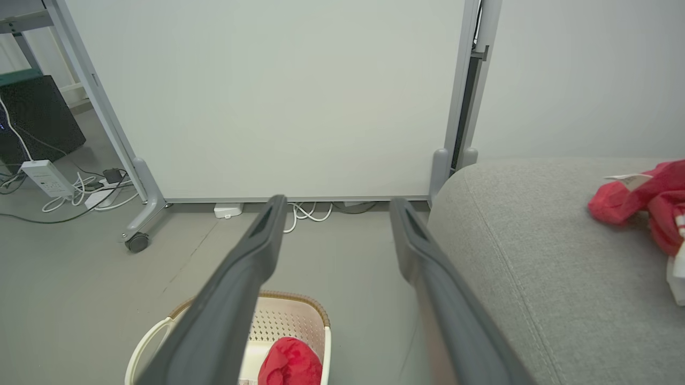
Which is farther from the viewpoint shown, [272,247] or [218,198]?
[218,198]

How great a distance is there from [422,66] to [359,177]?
0.35 meters

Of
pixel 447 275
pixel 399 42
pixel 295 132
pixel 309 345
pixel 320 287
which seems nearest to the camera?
pixel 447 275

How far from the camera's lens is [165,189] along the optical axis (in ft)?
2.95

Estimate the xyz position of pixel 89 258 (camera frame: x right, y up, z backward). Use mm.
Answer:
(-802, -212, -798)

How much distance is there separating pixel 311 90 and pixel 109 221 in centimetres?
93.3

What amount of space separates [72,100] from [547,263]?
3169 mm

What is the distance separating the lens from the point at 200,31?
61.5 centimetres

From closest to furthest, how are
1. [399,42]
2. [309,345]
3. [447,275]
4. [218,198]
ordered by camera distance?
[447,275] → [309,345] → [399,42] → [218,198]

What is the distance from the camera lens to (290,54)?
2.066 ft

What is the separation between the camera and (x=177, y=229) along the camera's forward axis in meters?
0.89

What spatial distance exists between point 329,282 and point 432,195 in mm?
409

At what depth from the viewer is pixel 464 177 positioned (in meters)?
0.45

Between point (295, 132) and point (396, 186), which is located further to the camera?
point (396, 186)

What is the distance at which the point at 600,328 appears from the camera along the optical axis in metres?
0.20

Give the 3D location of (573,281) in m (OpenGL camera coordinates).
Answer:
(0.217, -0.083, -0.233)

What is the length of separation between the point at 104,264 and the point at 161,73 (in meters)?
0.60

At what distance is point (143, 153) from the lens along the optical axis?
82.3 centimetres

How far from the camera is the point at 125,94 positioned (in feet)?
2.35

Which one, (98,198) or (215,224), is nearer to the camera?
(215,224)

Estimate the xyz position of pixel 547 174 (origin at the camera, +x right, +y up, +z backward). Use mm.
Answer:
(310, 27, -380)

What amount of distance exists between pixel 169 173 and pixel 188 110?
0.25 metres

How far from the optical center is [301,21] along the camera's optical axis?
58.8cm
